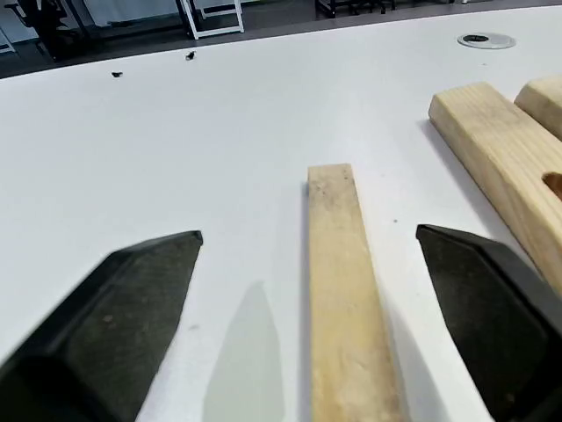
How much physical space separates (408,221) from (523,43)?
1.115ft

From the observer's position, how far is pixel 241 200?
7.56 inches

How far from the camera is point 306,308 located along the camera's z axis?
132 mm

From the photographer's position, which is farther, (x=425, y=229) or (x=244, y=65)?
(x=244, y=65)

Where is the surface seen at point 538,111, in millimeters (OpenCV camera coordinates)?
(169, -78, 179)

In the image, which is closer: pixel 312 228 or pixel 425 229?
pixel 425 229

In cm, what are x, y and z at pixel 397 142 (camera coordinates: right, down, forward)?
(8.6, -6.6, 21.4)

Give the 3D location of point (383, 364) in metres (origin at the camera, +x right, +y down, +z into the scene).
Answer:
(0.032, 0.048, 0.091)

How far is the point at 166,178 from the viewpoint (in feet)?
0.724

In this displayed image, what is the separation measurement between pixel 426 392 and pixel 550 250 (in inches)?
3.39

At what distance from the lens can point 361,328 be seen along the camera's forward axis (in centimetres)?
10.1

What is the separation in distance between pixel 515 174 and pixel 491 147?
0.026 m

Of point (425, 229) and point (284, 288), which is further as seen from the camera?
point (284, 288)

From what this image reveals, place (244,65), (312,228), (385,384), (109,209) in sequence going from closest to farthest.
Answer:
(385,384)
(312,228)
(109,209)
(244,65)

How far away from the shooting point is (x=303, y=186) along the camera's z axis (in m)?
0.193

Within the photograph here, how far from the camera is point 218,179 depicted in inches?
8.35

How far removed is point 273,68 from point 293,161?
0.191 meters

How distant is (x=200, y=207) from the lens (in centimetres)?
19.2

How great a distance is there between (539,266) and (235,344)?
0.489ft

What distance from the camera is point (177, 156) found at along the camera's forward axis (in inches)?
9.48

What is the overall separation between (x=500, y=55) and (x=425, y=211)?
0.907 feet

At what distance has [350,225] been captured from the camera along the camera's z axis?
13.5 centimetres

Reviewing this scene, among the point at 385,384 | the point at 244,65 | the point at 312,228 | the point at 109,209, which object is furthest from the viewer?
the point at 244,65
